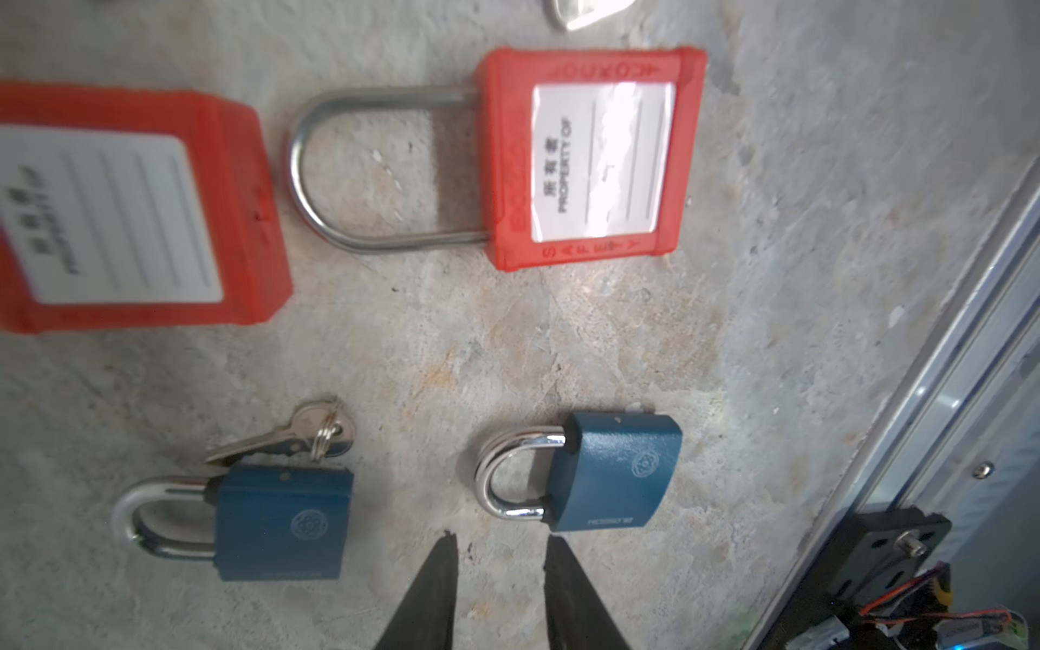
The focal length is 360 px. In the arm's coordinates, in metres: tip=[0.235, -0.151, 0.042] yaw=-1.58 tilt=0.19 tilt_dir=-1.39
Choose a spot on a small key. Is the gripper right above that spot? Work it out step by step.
Small key: pixel (319, 429)
Spot straight below the gripper: (479, 460)
Offset right in the picture ≈ -0.047 m
Offset up in the picture ≈ 0.020 m
Picture right, in the arm's axes = (cos(yaw), sin(yaw)) = (cos(-1.58), sin(-1.58)) = (-0.009, -1.000)
Picture up, in the arm's axes = (-sin(yaw), cos(yaw)) = (1.000, -0.009)
Move = offset right × picture right + offset up × picture up = -0.047 × (-0.009, -1.000) + 0.020 × (1.000, -0.009) = (0.020, 0.047) m
Goal = tip + move = (0.235, -0.151) + (0.020, 0.047) = (0.255, -0.104) m
Length of the move = √(0.020² + 0.047²) = 0.051 m
Lined up (within 0.02 m)? 0.051 ≥ 0.02, so no
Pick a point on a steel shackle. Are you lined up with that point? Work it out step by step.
Steel shackle: pixel (525, 439)
Spot straight below the gripper: (479, 460)
Offset right in the picture ≈ 0.016 m
Offset up in the picture ≈ 0.007 m
Picture right, in the arm's axes = (cos(yaw), sin(yaw)) = (cos(-1.58), sin(-1.58)) = (-0.009, -1.000)
Picture up, in the arm's axes = (-sin(yaw), cos(yaw)) = (1.000, -0.009)
Move = offset right × picture right + offset up × picture up = 0.016 × (-0.009, -1.000) + 0.007 × (1.000, -0.009) = (0.007, -0.016) m
Goal = tip + move = (0.235, -0.151) + (0.007, -0.016) = (0.242, -0.167) m
Length of the move = √(0.007² + (-0.016)²) = 0.017 m
Lined up (within 0.02 m)? 0.017 < 0.02, so yes
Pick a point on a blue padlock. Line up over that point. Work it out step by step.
Blue padlock: pixel (283, 508)
Spot straight below the gripper: (479, 460)
Offset right in the picture ≈ -0.058 m
Offset up in the picture ≈ 0.003 m
Picture right, in the arm's axes = (cos(yaw), sin(yaw)) = (cos(-1.58), sin(-1.58)) = (-0.009, -1.000)
Picture up, in the arm's axes = (-sin(yaw), cos(yaw)) = (1.000, -0.009)
Move = offset right × picture right + offset up × picture up = -0.058 × (-0.009, -1.000) + 0.003 × (1.000, -0.009) = (0.004, 0.058) m
Goal = tip + move = (0.235, -0.151) + (0.004, 0.058) = (0.239, -0.093) m
Length of the move = √(0.004² + 0.058²) = 0.058 m
Already lined up (within 0.02 m)? 0.058 ≥ 0.02, so no
